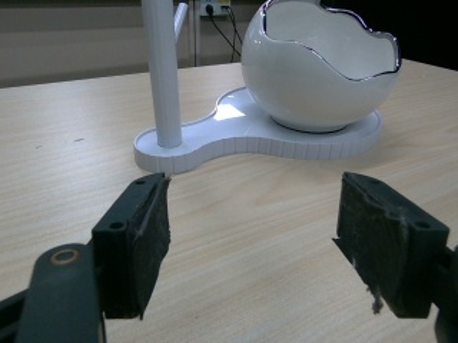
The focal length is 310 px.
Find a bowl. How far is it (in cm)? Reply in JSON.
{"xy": [321, 63], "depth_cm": 21.5}
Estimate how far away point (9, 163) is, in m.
0.24
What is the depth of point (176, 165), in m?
0.23
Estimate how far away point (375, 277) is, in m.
0.08
